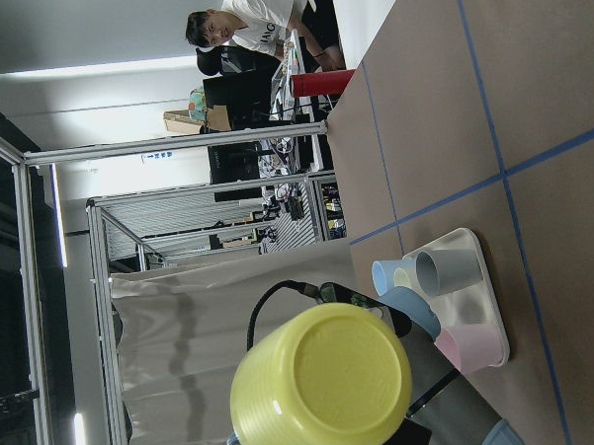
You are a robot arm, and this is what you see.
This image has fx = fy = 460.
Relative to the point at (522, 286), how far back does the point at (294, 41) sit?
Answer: About 1.53 m
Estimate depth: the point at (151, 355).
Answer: About 1.82 m
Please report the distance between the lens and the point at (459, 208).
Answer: About 0.76 m
